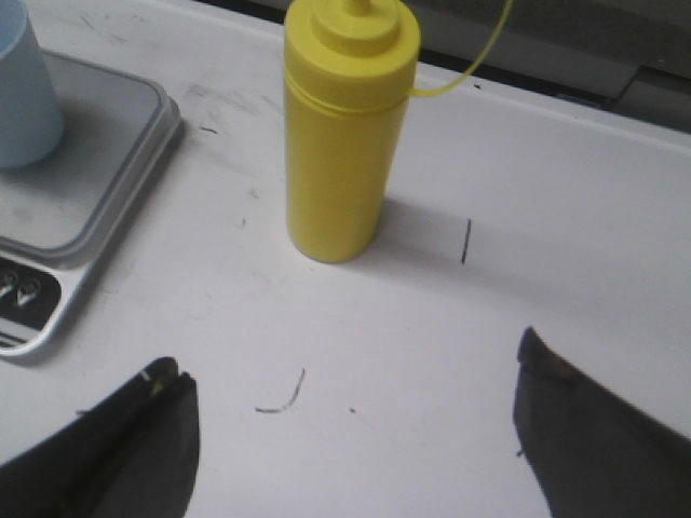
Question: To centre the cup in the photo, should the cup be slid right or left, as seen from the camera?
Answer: right

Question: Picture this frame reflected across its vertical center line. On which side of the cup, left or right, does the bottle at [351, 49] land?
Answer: left

